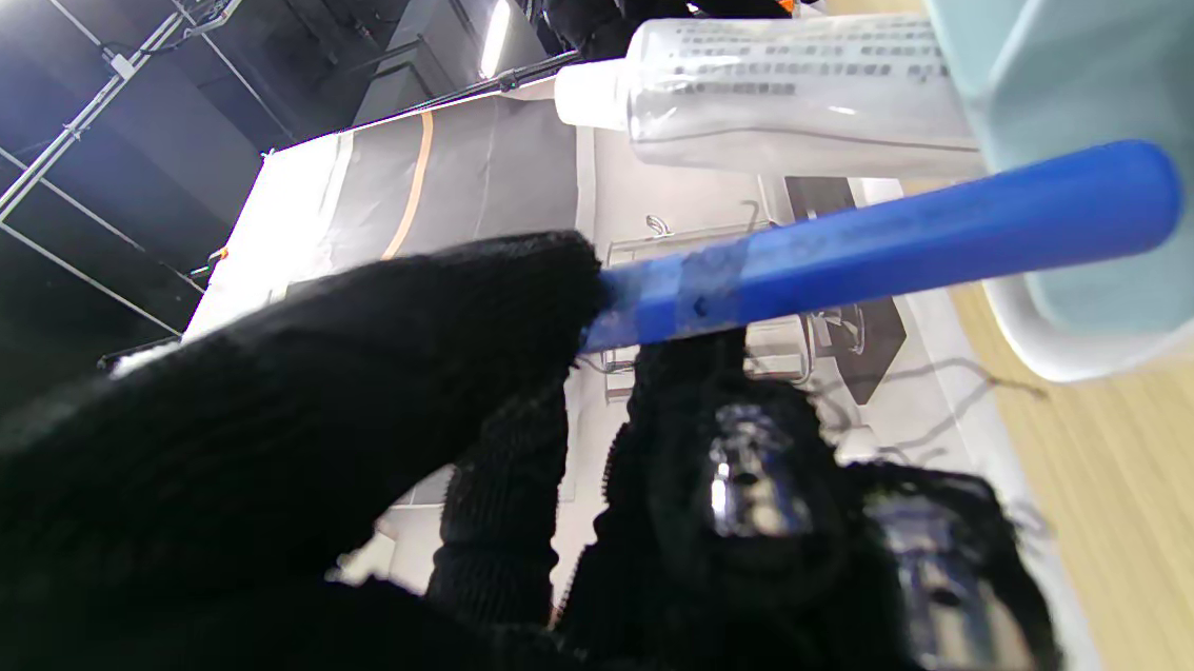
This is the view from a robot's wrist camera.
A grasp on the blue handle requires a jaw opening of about 14 mm.
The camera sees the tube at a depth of 125 mm.
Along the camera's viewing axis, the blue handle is 87 mm out.
